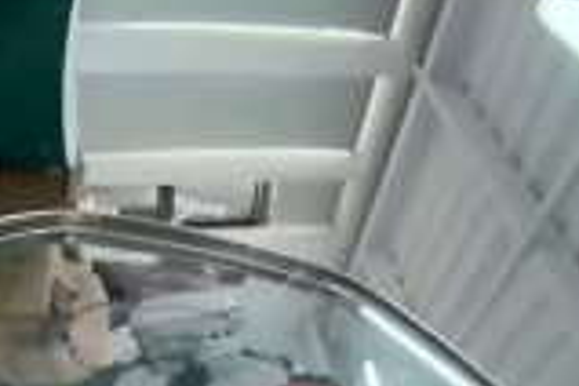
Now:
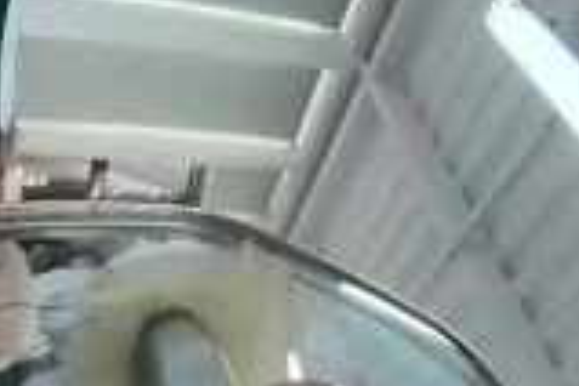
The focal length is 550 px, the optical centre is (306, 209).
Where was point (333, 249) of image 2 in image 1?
[400, 255]
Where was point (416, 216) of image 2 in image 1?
[485, 215]
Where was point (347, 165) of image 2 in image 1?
[410, 169]
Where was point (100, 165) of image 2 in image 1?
[167, 191]
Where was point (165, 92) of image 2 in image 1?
[225, 114]
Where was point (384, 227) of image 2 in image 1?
[453, 229]
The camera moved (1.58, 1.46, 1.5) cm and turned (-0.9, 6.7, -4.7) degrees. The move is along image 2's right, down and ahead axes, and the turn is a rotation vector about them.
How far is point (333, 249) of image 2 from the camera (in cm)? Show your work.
Same point in image 1: (400, 255)
Lens distortion: small
Corrected for the turn = (400, 255) rotated by (0.9, -6.7, 4.7) degrees = (331, 251)
Shift in x = 331 − 333 = -2 px, too small to triangulate
Depth by eye ≈ 437.5 cm
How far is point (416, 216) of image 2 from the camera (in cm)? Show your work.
Same point in image 1: (485, 215)
Lens distortion: small
Corrected for the turn = (485, 215) rotated by (0.9, -6.7, 4.7) degrees = (416, 218)
Shift in y = 218 − 216 = 2 px, too small to triangulate
Depth by eye ≈ 332.9 cm
